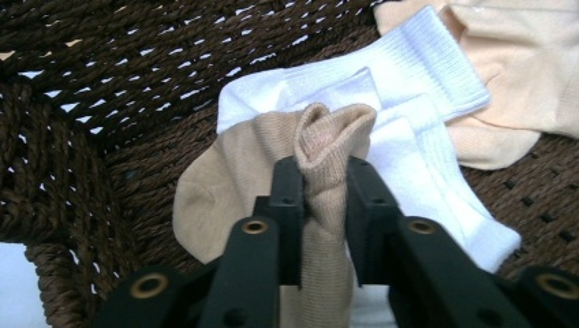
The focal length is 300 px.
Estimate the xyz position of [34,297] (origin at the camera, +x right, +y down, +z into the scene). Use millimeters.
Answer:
(-141, 74, 163)

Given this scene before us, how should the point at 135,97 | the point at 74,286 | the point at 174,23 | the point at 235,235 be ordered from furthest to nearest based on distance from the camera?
1. the point at 135,97
2. the point at 174,23
3. the point at 74,286
4. the point at 235,235

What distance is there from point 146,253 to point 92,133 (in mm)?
79

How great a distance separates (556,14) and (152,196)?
10.13 inches

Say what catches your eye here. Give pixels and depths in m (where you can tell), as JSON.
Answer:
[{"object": "tan sock", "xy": [226, 185]}, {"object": "peach sock", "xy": [519, 75], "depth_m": 0.166}, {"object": "white sock", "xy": [439, 170], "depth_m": 0.147}]

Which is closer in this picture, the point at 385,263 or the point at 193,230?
the point at 385,263

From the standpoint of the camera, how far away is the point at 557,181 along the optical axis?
153mm

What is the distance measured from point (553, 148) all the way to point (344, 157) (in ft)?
0.466

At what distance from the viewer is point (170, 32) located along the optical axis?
0.495ft

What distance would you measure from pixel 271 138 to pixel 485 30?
148 millimetres

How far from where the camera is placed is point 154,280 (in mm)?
58

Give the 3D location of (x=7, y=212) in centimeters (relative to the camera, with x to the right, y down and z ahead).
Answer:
(-8.7, 1.5, 9.1)

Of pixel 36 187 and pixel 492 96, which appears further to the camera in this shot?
pixel 492 96

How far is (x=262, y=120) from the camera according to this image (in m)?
0.108

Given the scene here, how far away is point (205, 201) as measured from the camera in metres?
0.160

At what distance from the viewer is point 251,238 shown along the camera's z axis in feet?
0.221

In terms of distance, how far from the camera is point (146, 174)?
0.178 m

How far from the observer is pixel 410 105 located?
152 millimetres
